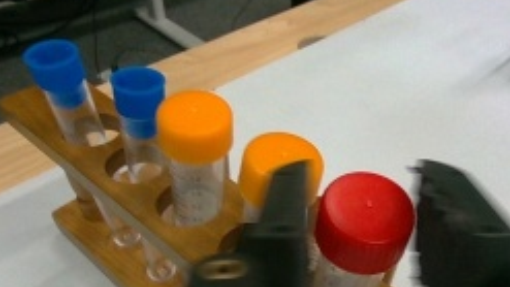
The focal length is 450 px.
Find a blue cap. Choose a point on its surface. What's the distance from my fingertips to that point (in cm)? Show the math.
Where the fingertips would meet: pixel (360, 214), depth ≈ 11.4 cm
Blue cap: pixel (137, 81), depth ≈ 14.1 cm
Ahead = object depth - fingertip depth = 14.1 - 11.4 = 2.7 cm
Right of the fingertips ≈ -6.8 cm
Down from the fingertips ≈ -4.0 cm
Total distance = √(ahead² + right² + down²) = √(2.7² + (-6.8)² + (-4.0)²) = 8.3 cm
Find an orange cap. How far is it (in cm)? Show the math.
Location: (193, 116)
Opposite edges: (157, 128), (232, 128)
Size in pixels = 232 - 157 = 75 px
Actual size ≈ 2.0 cm
Distance from the camera = focal length · actual size / size in pixels = 450 · 2.0 / 75 = 12.0 cm
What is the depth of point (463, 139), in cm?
33.4
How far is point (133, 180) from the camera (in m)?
0.160
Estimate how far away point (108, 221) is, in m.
0.219
